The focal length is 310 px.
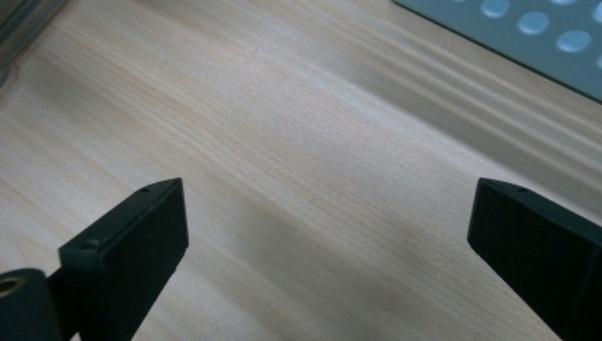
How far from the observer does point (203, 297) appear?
11.8 cm

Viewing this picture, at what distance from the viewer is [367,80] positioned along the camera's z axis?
137 mm

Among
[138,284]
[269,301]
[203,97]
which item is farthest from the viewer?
[203,97]

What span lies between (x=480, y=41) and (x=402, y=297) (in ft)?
0.374

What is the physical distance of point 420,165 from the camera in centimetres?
12.7

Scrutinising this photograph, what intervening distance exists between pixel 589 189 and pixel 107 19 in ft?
0.750

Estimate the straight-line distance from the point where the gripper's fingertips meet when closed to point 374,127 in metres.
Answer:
0.039

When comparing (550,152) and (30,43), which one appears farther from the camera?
(30,43)

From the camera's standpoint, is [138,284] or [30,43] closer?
[138,284]

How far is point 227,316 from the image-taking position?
0.382 feet

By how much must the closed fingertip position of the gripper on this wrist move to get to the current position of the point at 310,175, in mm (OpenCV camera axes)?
(-5, -4, 16)

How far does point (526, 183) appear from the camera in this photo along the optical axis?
0.402 feet

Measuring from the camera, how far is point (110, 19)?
0.502 ft

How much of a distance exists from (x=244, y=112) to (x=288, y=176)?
0.116ft

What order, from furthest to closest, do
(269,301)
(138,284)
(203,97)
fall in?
(203,97) → (269,301) → (138,284)

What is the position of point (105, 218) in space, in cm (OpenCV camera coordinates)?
(-4.1, 1.0, 6.5)

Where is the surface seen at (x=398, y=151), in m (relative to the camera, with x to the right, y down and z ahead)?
(0.041, -0.008, 0.129)

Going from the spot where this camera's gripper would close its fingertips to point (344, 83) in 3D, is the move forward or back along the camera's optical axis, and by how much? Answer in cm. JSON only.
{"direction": "forward", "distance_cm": 2.5}

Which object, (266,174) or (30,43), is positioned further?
(30,43)

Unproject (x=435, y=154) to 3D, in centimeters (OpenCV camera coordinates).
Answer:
(5.6, -0.7, 12.7)

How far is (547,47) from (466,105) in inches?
1.35

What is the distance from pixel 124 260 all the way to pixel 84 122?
0.359 ft

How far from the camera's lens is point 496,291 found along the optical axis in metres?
0.114

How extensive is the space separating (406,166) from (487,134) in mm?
37

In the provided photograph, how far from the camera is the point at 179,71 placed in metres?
0.143

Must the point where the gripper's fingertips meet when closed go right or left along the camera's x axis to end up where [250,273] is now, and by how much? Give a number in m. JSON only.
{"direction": "left", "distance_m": 0.028}

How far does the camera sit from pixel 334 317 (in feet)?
0.375
